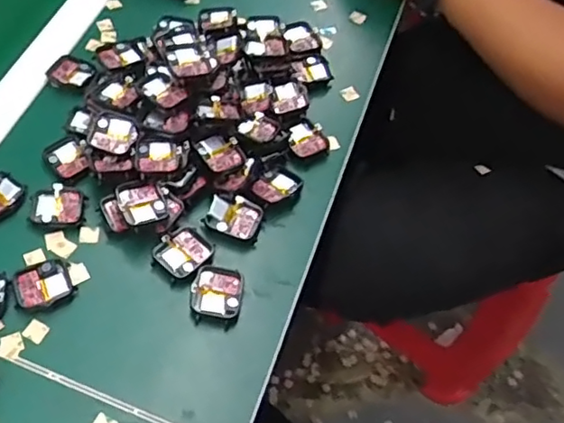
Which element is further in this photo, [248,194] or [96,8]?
[96,8]

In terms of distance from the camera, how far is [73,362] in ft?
1.349

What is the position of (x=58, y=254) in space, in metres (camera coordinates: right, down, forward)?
(-0.183, 0.035, 0.457)

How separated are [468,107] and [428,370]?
656 mm

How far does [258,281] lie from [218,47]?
0.786 feet

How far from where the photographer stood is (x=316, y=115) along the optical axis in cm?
60.2

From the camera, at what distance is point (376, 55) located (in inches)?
26.02

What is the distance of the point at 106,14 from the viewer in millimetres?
632

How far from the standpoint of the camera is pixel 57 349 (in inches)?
16.28

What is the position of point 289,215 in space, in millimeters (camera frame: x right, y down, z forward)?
(3, 4, 510)

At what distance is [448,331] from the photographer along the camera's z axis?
4.378 feet

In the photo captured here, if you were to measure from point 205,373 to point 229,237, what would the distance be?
11.5cm

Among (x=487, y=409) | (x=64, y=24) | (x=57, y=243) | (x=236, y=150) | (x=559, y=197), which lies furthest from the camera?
(x=487, y=409)

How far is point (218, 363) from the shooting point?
16.91 inches

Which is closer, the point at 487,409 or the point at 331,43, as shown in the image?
the point at 331,43

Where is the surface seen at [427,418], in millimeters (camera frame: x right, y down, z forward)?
(277, 410, 1203)

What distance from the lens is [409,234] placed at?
2.429 ft

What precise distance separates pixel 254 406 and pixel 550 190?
514 millimetres

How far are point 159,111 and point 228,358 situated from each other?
218mm

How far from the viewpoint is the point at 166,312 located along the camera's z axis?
44.2 centimetres

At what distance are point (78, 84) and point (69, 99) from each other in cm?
2.1

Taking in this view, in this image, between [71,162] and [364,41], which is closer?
[71,162]

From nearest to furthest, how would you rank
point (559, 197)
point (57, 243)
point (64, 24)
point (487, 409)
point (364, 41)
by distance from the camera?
point (57, 243), point (64, 24), point (364, 41), point (559, 197), point (487, 409)
